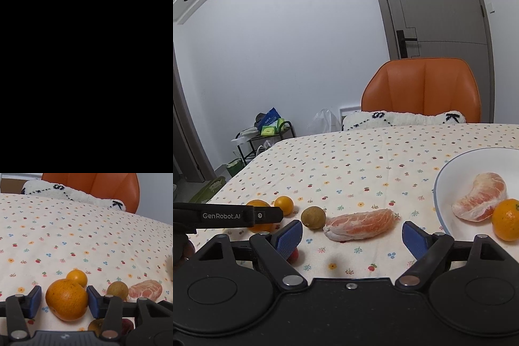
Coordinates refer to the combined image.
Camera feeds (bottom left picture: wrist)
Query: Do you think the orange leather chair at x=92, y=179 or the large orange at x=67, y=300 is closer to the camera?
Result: The large orange.
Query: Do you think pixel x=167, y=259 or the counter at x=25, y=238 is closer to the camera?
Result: The counter at x=25, y=238.
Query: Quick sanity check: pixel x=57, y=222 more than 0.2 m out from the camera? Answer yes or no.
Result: Yes.
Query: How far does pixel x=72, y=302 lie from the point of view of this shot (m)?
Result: Around 0.129 m.
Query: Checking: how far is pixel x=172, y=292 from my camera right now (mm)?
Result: Around 245 mm.
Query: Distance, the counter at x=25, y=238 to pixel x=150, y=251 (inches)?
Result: Around 10.3 in.
